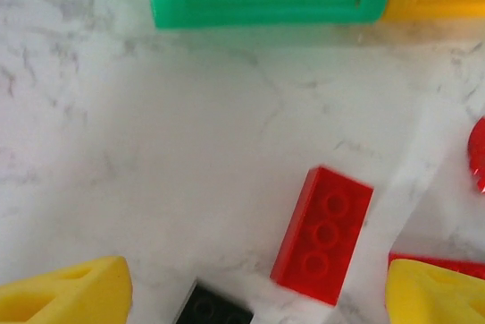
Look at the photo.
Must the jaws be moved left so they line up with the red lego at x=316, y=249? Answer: Nope.
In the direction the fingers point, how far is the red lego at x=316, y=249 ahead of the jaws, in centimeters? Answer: 6.5cm.
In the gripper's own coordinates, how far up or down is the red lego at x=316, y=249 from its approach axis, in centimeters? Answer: Down by 5.0cm.
